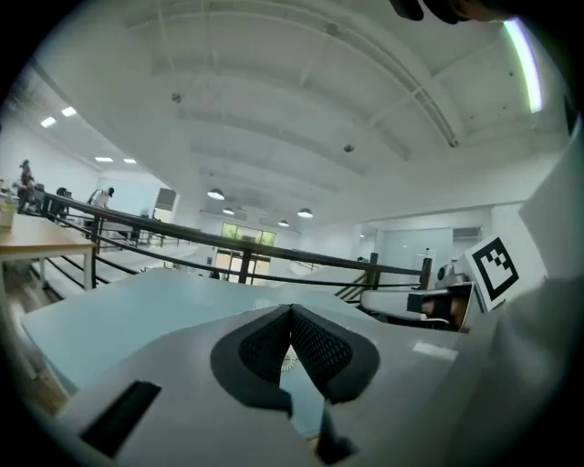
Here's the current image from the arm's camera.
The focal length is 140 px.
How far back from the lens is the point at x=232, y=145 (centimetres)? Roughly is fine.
366
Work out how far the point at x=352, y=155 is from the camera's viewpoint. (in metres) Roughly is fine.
3.36
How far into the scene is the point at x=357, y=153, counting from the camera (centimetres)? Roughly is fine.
323
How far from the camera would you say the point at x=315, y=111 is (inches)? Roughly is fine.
90
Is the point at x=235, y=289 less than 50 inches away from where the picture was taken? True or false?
True.
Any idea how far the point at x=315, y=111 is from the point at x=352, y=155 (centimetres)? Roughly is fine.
164
